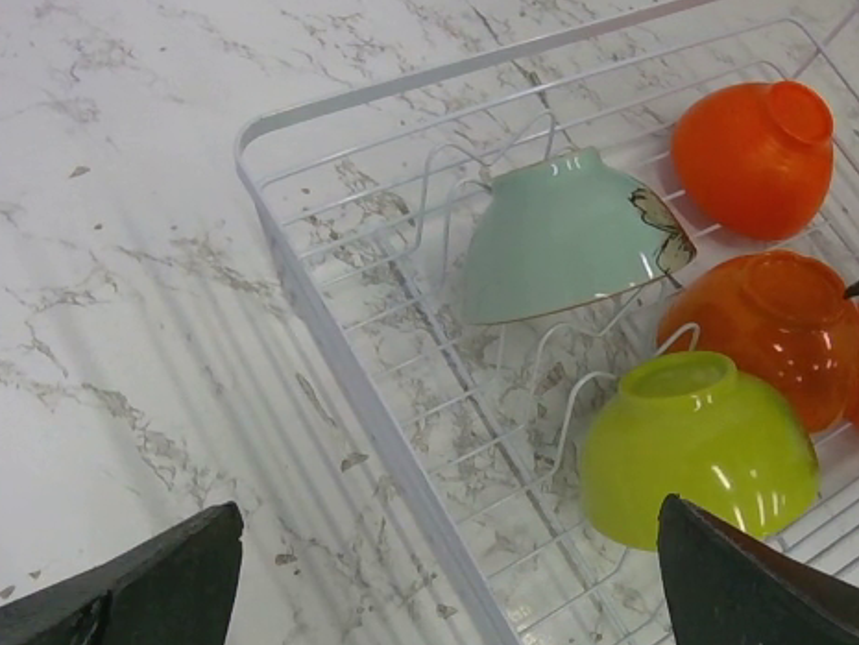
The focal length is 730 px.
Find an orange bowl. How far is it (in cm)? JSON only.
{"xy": [750, 146], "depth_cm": 44.2}
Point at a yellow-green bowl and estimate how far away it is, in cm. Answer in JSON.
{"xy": [693, 429], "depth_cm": 30.8}
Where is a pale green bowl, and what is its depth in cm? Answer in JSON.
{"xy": [575, 231], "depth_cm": 32.1}
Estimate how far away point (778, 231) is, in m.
0.471
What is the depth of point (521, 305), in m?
0.325
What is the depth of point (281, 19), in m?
0.475
